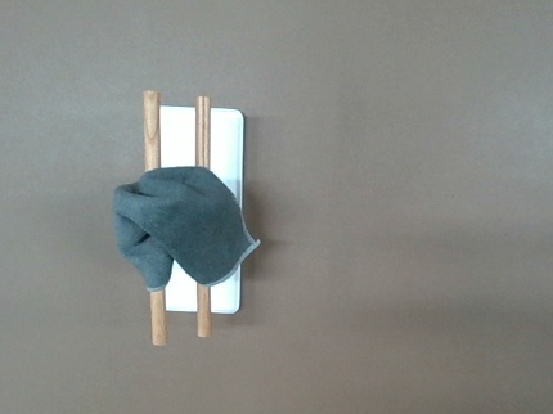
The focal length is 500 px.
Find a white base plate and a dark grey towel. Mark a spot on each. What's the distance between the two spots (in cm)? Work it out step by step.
White base plate: pixel (176, 120), depth: about 56.9 cm
Dark grey towel: pixel (176, 215), depth: about 43.4 cm
Offset in the image plane: about 13.2 cm
Depth offset = 56.9 - 43.4 = 13.5 cm
Total distance = sqrt(offset in the image plane^2 + depth offset^2) = sqrt(13.2^2 + 13.5^2) = 18.9 cm
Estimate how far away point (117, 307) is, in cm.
61.7
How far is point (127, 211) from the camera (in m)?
0.423
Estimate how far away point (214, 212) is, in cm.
46.6
